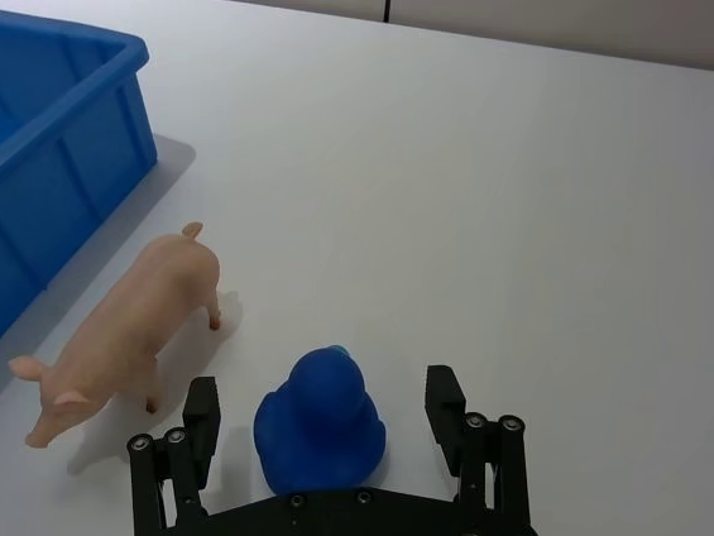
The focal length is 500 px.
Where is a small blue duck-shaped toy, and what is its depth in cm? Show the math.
Pixel: (321, 419)
Edges: (254, 443), (374, 406)
Size in the image = √((374 - 254)² + (443 - 406)²) = 126 px
Real size ≈ 4.4 cm
Distance from the camera = focal length × real size / size in the image = 500 × 4.4 / 126 = 17.5 cm
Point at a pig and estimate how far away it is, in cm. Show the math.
Pixel: (134, 329)
Edges: (31, 430), (219, 270)
Size in the image = √((219 - 31)² + (430 - 270)²) = 247 px
Real size ≈ 8.6 cm
Distance from the camera = focal length × real size / size in the image = 500 × 8.6 / 247 = 17.4 cm
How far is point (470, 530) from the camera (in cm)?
10.2
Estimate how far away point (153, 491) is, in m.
0.132
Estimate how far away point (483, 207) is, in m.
0.275
